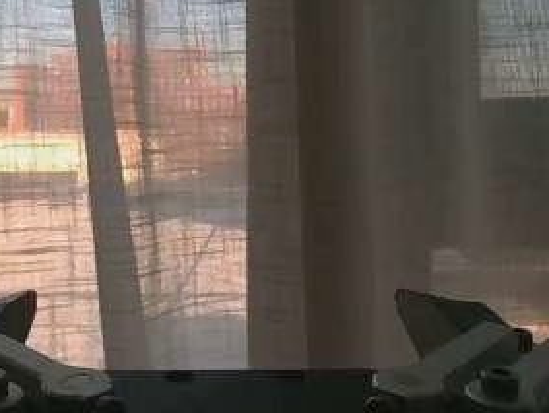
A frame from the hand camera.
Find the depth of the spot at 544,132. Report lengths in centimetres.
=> Roughly 151.9 centimetres.
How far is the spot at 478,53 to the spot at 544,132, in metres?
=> Roughly 0.195 metres.
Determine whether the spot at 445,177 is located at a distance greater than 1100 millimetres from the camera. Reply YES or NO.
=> YES.
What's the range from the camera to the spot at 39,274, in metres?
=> Roughly 1.620 metres.
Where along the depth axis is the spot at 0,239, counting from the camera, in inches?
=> Roughly 63.3 inches.
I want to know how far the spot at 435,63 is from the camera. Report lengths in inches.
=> Roughly 59.7 inches.
